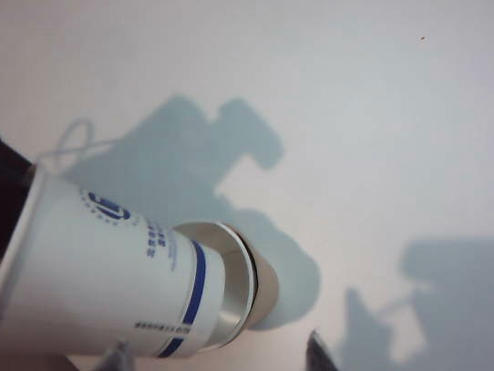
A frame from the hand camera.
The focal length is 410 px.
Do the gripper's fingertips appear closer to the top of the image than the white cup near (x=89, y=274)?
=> no
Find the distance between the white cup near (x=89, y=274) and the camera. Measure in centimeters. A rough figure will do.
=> 15
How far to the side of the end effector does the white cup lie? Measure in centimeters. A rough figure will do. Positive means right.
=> -6
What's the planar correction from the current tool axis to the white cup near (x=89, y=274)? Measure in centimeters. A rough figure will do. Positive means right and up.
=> [-6, -3]
